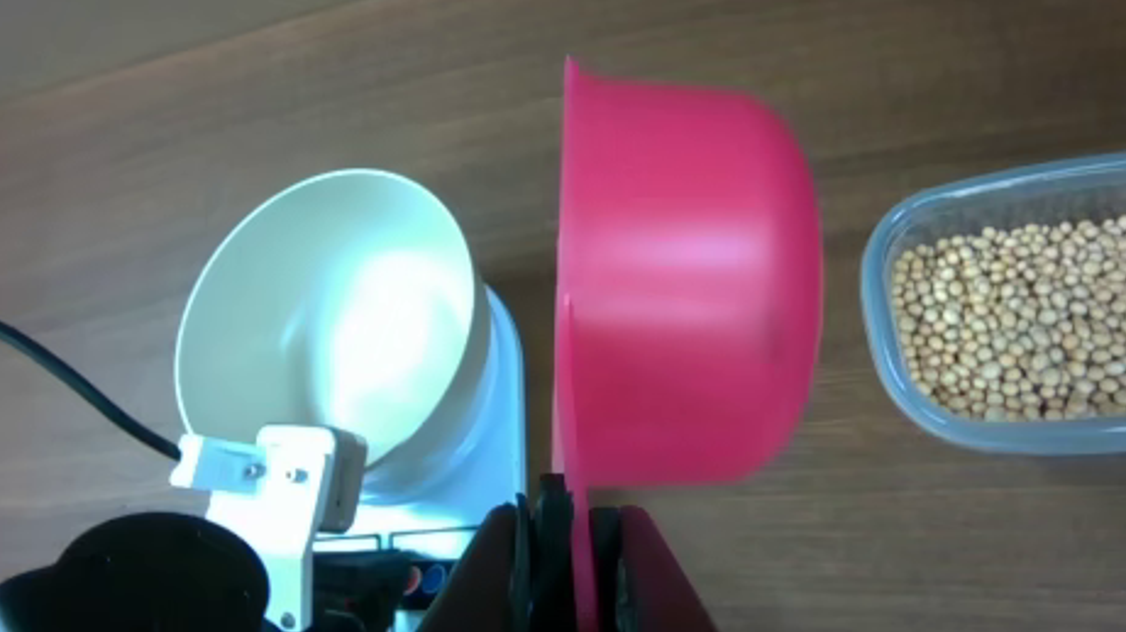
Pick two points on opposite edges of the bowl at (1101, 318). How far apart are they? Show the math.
True size ≈ 12.3 cm
Opposite edges: (1078, 158), (1120, 451)
Size in the image = √((1120 - 1078)² + (451 - 158)²) = 296 px
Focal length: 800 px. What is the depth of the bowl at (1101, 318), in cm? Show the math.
Depth = focal length × true size / size in the image = 800 × 12.3 / 296 = 33.2 cm
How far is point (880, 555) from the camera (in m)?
0.367
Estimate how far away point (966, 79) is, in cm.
44.9
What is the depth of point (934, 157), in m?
0.436
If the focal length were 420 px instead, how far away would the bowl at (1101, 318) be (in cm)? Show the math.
Depth = focal length × true size / size in the image = 420 × 12.3 / 296 = 17.5 cm
